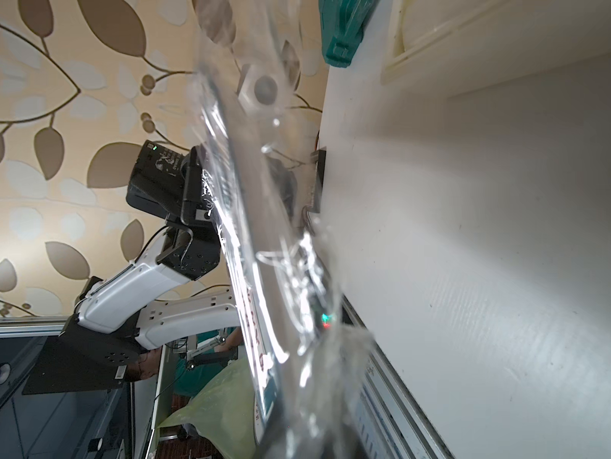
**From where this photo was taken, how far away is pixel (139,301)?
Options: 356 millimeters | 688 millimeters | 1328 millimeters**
356 millimeters

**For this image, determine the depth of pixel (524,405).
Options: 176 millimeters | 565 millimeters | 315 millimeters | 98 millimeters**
176 millimeters

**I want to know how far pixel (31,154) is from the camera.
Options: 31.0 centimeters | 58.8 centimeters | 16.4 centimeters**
58.8 centimeters

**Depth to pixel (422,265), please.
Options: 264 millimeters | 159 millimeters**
264 millimeters

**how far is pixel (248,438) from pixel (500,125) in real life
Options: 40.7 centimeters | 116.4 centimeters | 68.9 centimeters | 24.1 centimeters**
24.1 centimeters

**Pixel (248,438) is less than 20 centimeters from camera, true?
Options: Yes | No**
Yes

